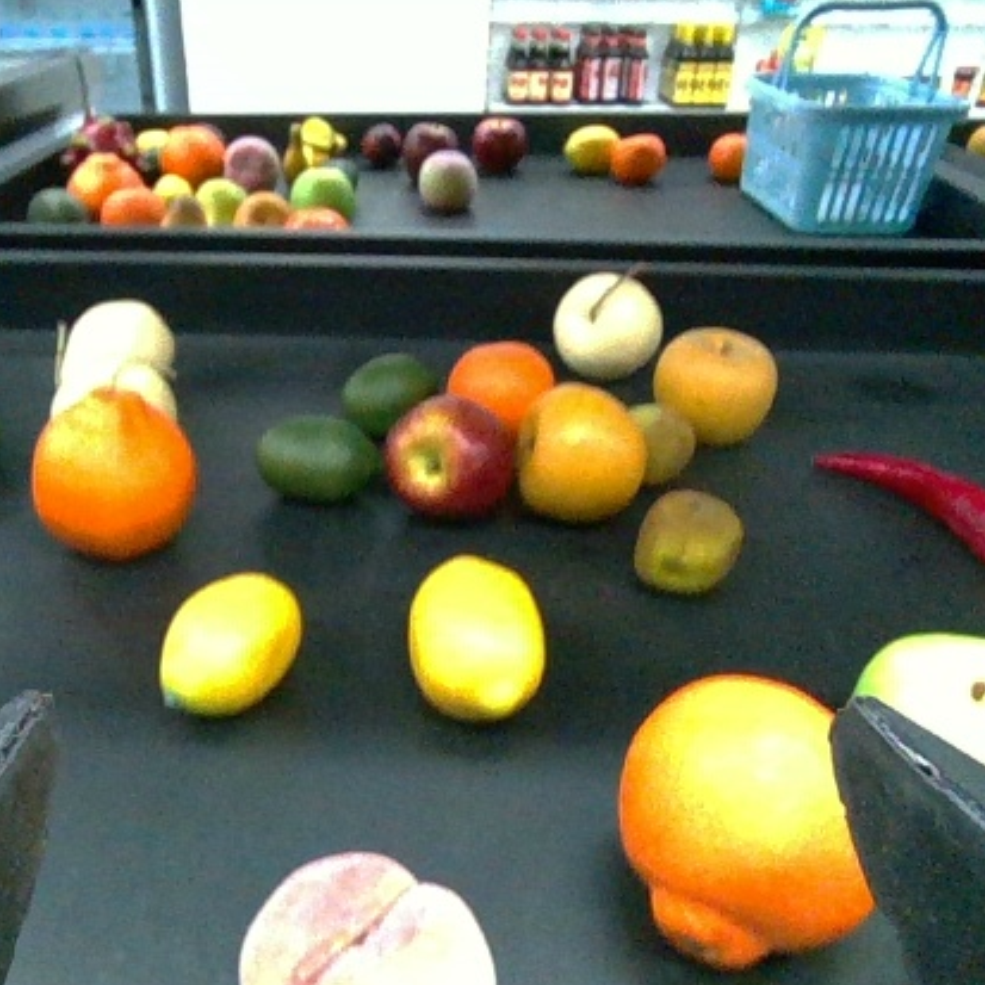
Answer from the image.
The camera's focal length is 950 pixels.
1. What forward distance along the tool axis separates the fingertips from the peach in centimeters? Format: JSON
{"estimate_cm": 9.7}
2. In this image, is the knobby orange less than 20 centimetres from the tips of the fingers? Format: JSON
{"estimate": false}
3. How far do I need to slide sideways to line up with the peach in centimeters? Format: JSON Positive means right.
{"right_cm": -0.6}
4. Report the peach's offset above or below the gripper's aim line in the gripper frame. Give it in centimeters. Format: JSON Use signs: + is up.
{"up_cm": -18.4}
